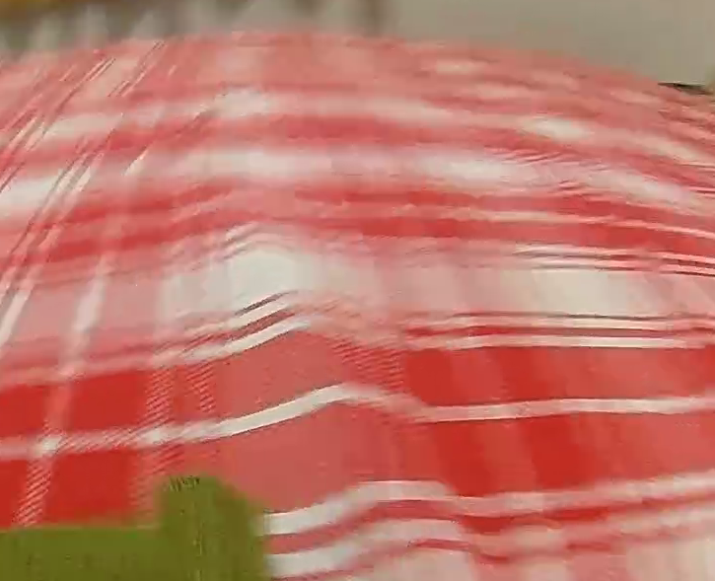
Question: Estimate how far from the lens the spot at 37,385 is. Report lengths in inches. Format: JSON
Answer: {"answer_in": 7.8}

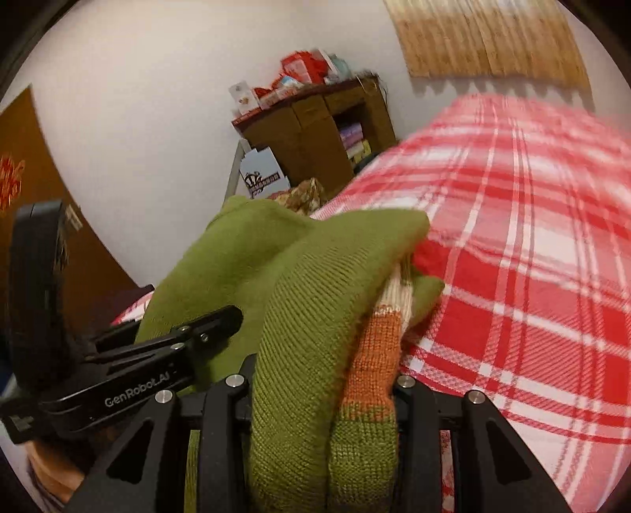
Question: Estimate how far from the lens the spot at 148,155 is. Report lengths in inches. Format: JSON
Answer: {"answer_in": 43.3}

